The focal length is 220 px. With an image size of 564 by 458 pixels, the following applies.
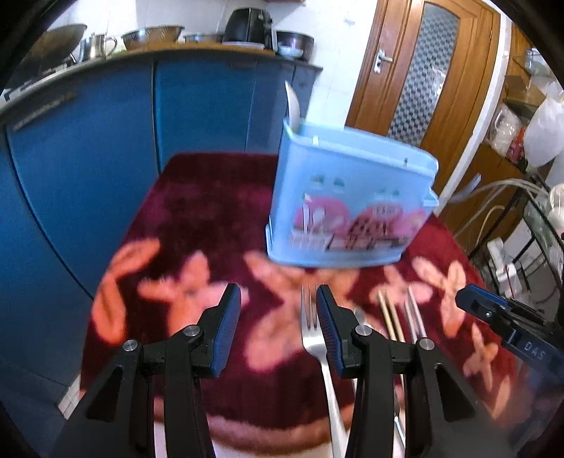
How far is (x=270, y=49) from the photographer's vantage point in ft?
2.637

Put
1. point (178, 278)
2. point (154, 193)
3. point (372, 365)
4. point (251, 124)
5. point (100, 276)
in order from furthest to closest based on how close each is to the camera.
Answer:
1. point (251, 124)
2. point (100, 276)
3. point (154, 193)
4. point (178, 278)
5. point (372, 365)

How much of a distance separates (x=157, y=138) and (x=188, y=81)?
183 millimetres

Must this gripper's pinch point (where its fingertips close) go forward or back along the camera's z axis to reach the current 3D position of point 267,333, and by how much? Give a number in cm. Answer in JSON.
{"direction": "forward", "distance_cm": 4.3}

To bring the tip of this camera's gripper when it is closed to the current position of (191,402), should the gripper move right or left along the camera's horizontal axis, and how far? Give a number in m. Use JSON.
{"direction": "left", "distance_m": 0.025}

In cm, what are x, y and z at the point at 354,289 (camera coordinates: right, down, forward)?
(8.1, 5.9, 22.6)

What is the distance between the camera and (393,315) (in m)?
0.197

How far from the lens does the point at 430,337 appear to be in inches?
7.20

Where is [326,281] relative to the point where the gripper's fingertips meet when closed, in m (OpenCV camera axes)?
(0.049, 0.015, 0.097)

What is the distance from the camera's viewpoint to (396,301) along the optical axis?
21.7 cm

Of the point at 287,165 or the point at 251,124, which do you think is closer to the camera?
the point at 287,165

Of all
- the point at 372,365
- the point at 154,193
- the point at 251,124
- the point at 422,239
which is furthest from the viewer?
the point at 251,124

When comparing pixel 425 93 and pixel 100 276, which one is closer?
pixel 100 276

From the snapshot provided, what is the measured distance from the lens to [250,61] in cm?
61.0

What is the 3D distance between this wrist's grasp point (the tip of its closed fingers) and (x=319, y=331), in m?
0.079

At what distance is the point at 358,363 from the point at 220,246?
20.3cm

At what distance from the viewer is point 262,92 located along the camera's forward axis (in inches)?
31.67

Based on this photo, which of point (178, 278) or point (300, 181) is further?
point (178, 278)

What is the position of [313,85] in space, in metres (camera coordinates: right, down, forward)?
(0.227, -1.066, 1.266)

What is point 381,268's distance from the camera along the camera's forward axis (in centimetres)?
25.9

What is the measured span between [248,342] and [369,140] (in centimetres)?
23.3

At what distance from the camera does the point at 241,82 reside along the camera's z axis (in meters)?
0.650

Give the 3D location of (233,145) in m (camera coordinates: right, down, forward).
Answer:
(-0.198, -0.374, 0.838)

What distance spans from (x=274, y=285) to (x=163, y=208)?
0.616 ft

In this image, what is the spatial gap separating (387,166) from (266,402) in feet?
0.698

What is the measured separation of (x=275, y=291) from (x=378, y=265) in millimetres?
143

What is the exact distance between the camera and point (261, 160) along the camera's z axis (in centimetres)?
41.0
